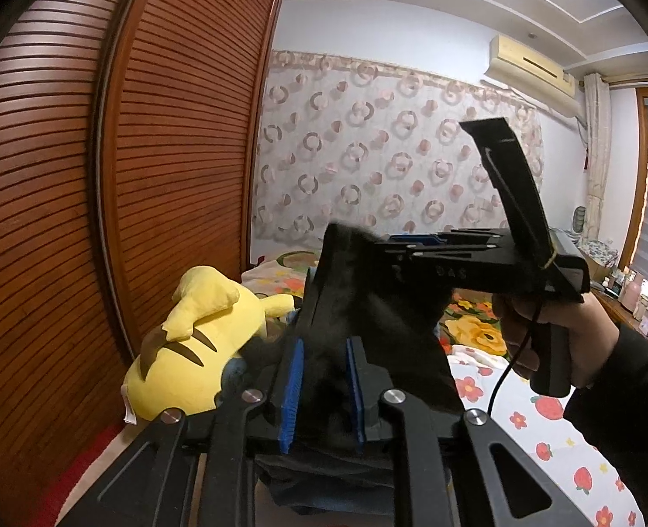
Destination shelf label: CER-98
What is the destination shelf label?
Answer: CER-98
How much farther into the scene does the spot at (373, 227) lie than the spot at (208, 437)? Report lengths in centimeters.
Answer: About 188.9cm further away.
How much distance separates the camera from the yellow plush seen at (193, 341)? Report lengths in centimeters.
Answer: About 41.5cm.
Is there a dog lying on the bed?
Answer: No, no dog is visible.
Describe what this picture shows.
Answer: A bedroom seen past black gripper jaws holding dark fabric, with a yellow plush toy on a floral-covered bed, a slatted wooden panel on the left, and a hand gripping a black handheld device on the right.
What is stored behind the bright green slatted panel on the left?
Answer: The slatted panel on the left is reddish-brown, not green, and what is behind it can't be seen.
